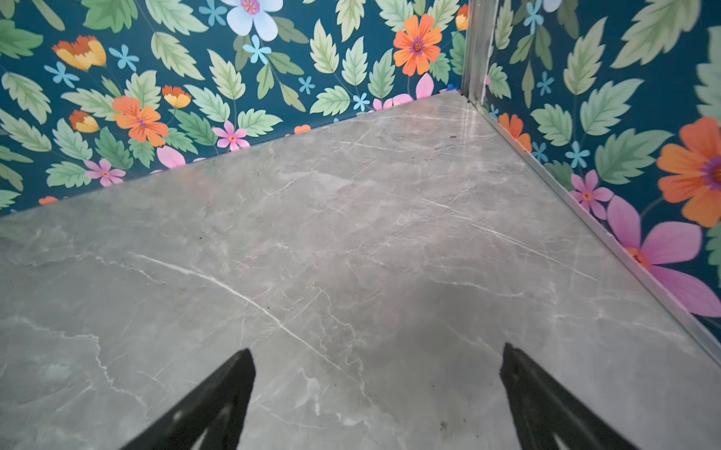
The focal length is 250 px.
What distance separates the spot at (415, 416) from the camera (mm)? Around 189 mm.
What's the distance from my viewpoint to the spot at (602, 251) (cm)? 24.3 cm from the camera.
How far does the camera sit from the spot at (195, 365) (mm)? The camera is 237 mm from the spot at (195, 365).
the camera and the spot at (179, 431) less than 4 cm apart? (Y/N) N
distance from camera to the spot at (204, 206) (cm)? I'd estimate 38.0 cm.
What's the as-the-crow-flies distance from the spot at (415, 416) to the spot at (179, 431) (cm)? 17.1 cm or so.
